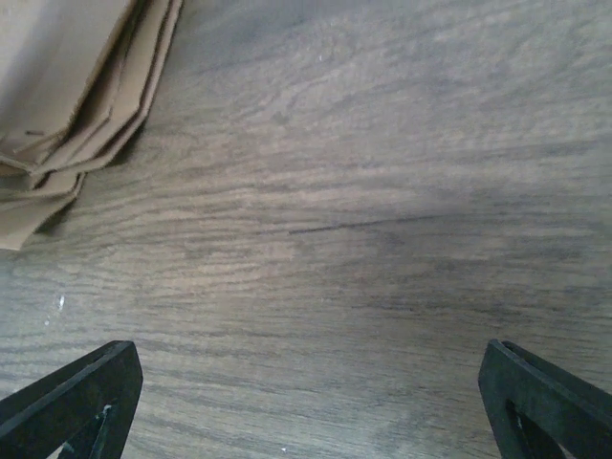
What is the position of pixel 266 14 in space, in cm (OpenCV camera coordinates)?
(-2.8, -16.2, 27.9)

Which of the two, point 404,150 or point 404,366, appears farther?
point 404,150

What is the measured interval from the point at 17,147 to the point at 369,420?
35.0cm

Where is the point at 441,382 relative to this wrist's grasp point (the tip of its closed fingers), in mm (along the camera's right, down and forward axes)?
(51, 24, 47)

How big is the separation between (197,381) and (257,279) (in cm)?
6.1

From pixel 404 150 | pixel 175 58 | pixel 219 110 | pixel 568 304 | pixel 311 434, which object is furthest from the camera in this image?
pixel 175 58

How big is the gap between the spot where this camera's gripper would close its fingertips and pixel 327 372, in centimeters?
7.4

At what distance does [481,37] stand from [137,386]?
8.38 inches

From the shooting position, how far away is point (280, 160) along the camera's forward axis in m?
0.22

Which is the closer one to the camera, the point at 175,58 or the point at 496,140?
the point at 496,140

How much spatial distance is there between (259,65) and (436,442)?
0.24m

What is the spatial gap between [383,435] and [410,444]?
0.034 feet

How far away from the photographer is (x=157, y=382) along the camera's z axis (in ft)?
0.67

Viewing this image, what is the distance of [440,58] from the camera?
0.19m

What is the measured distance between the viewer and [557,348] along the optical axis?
12.9 centimetres

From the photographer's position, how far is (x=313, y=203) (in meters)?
0.20

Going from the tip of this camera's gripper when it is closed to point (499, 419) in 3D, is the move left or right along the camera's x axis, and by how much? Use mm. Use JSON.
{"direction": "right", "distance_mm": 45}

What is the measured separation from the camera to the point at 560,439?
6.7 centimetres

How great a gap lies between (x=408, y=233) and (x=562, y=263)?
0.194ft

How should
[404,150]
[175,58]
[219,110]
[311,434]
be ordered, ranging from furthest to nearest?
[175,58] > [219,110] > [404,150] > [311,434]

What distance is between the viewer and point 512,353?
0.08 meters

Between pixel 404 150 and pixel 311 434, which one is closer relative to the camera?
pixel 311 434

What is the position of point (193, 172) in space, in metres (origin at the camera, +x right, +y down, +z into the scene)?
(-0.075, -0.038, 0.252)

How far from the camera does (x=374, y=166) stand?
189 millimetres

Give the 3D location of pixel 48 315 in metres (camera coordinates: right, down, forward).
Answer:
(-0.187, 0.063, 0.270)

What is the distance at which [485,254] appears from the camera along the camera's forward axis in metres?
0.15

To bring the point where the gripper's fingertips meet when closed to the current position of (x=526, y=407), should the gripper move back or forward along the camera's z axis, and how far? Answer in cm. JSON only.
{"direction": "back", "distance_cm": 1.8}
